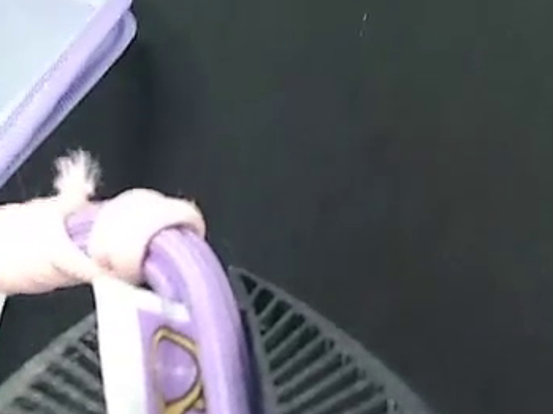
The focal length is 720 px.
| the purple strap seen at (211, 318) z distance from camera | 0.113 meters. |
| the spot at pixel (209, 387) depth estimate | 0.109 meters. |
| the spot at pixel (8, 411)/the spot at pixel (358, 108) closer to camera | The spot at pixel (8, 411). |
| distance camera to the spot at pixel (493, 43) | 0.347 meters. |
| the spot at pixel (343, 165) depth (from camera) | 0.310 meters. |
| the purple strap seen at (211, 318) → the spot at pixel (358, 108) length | 0.224 meters. |
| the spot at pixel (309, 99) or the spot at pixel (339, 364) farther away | The spot at pixel (309, 99). |
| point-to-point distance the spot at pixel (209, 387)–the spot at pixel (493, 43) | 0.285 meters. |
